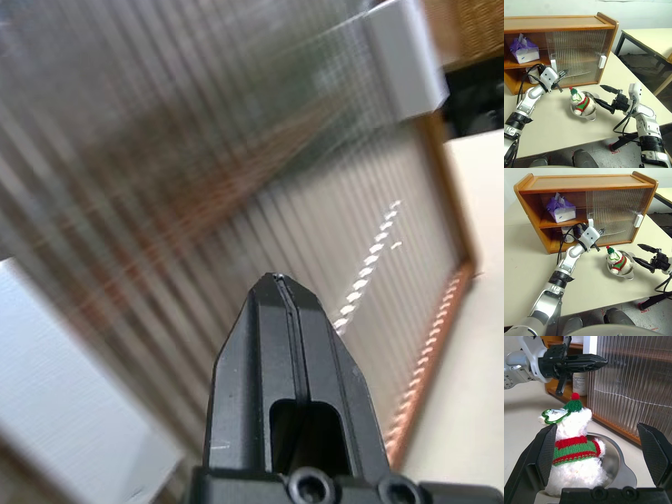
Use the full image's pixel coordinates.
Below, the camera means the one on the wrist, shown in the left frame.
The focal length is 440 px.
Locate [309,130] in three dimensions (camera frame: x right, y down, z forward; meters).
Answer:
(0.022, -0.047, 0.170)

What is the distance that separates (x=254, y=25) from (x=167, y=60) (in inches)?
1.81

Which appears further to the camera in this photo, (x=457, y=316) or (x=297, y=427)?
(x=457, y=316)

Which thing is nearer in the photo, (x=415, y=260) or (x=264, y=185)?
(x=264, y=185)

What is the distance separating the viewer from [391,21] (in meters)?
0.205

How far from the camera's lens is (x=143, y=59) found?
118 mm

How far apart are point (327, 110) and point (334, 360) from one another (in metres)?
0.131

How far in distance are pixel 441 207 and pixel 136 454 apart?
237 mm

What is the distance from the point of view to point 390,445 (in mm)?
188

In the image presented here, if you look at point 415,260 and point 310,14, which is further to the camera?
point 415,260

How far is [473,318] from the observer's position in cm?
25.7

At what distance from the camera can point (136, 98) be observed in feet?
0.379

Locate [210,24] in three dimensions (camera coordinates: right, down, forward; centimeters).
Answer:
(-1.3, -7.2, 13.7)

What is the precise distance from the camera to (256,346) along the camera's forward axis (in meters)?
0.083

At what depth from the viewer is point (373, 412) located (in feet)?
0.229

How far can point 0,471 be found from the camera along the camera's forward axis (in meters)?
0.076

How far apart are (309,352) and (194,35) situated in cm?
10.4

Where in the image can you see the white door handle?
(37, 391)
